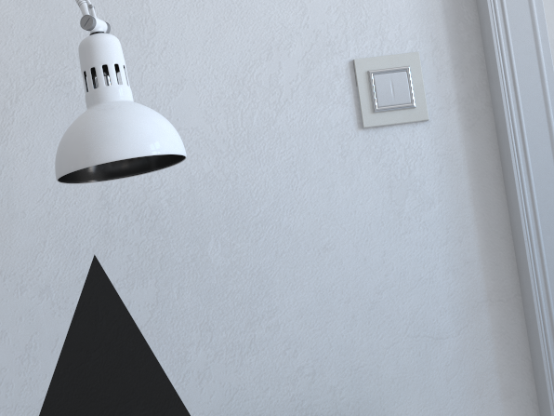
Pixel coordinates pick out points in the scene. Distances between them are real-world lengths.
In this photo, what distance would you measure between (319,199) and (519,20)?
0.48 m

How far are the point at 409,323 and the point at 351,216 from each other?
22 centimetres

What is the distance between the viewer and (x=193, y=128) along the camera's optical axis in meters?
1.49

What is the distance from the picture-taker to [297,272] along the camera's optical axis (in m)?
1.50

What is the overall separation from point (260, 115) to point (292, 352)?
0.43 m

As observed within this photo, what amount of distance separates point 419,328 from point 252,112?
492 millimetres

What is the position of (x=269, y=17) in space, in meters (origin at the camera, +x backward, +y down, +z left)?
(-1.52, -0.35, 0.01)

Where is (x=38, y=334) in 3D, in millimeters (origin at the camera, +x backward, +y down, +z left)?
(-1437, 225, 423)

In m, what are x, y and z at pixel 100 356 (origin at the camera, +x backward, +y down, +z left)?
(-1.45, 0.26, 0.31)

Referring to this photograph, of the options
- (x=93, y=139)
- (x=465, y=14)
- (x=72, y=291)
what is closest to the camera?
(x=93, y=139)

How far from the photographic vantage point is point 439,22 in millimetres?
1556

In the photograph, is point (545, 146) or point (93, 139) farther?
point (545, 146)

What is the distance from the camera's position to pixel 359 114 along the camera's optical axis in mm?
1528

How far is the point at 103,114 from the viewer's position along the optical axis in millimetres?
1171

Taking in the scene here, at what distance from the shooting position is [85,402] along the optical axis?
144 centimetres

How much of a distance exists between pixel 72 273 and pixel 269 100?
1.55 ft

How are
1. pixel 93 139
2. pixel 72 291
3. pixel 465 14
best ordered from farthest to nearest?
pixel 465 14 > pixel 72 291 > pixel 93 139

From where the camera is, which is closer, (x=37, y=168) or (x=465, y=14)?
(x=37, y=168)

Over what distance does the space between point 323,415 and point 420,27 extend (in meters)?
0.73

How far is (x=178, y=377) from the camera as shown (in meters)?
1.46

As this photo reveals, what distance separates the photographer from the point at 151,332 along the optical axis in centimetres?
146

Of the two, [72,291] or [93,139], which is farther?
[72,291]

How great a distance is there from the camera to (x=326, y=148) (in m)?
1.52
